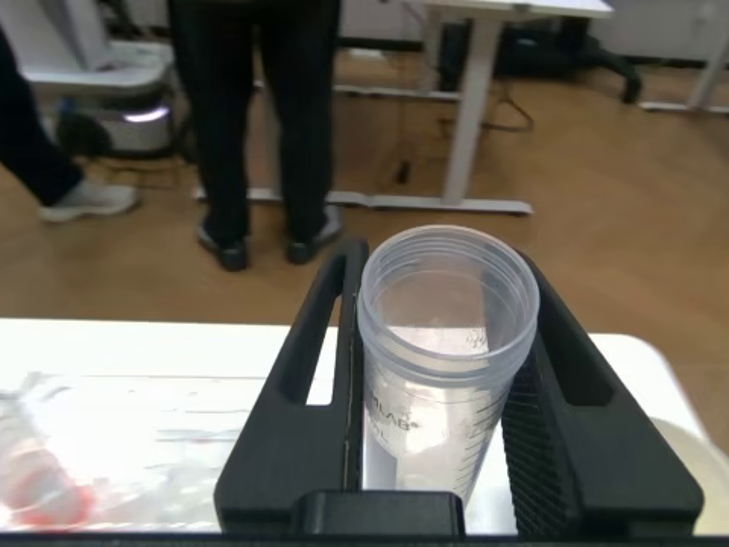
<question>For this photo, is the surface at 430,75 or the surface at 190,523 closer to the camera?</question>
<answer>surface at 190,523</answer>
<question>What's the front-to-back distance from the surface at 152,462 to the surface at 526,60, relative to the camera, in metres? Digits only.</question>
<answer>2.37</answer>
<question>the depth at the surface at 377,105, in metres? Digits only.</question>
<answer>2.39</answer>
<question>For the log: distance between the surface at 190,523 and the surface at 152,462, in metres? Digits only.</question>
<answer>0.04</answer>
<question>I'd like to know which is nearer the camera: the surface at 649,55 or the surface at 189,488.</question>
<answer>surface at 189,488</answer>
